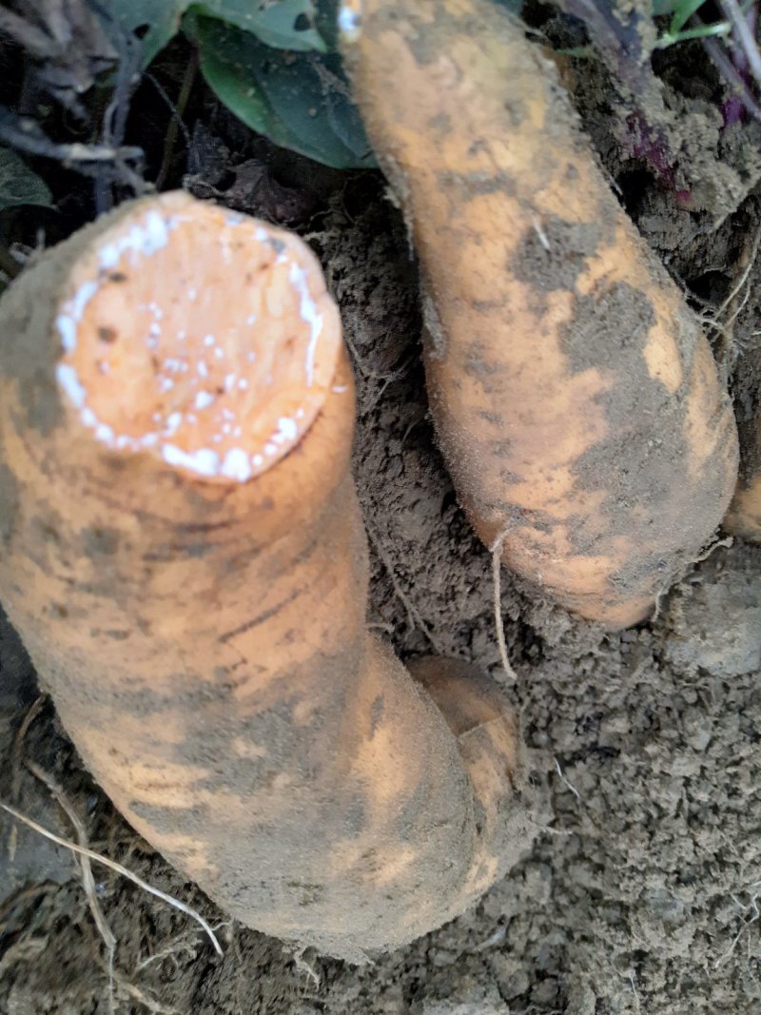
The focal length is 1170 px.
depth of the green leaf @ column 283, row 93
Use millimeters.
approx. 215 mm
